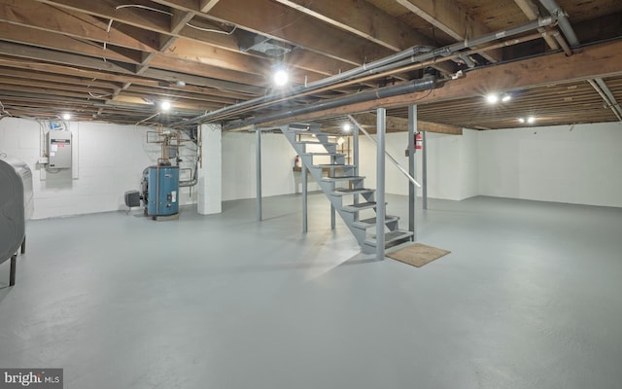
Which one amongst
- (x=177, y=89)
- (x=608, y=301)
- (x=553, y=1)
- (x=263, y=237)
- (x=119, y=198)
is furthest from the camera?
(x=119, y=198)

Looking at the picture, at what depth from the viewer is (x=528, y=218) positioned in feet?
20.4

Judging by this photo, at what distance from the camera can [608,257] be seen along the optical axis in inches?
150

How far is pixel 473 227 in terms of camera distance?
18.0ft

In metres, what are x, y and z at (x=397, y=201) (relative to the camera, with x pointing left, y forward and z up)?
(-2.40, 8.60, -0.20)

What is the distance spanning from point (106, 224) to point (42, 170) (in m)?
2.04

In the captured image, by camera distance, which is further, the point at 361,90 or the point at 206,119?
the point at 206,119

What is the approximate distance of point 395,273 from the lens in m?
3.34

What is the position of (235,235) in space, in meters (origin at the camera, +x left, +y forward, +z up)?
(1.21, 4.94, -0.66)

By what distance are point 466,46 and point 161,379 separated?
2.94 meters

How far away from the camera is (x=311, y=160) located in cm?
498

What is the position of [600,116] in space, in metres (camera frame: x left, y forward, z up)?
(-6.29, 6.70, 1.70)

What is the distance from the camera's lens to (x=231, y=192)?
9.12 meters

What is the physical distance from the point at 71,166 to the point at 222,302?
5966mm

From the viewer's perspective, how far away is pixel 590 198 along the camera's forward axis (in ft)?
25.6

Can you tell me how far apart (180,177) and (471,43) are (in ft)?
25.0

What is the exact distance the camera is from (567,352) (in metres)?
1.96

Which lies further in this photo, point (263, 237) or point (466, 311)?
point (263, 237)

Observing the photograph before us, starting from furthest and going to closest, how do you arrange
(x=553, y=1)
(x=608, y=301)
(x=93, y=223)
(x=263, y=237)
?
(x=93, y=223) > (x=263, y=237) > (x=608, y=301) > (x=553, y=1)

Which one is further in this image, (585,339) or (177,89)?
(177,89)

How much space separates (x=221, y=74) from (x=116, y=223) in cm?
423

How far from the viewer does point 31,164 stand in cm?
620

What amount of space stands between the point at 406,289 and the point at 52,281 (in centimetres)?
352
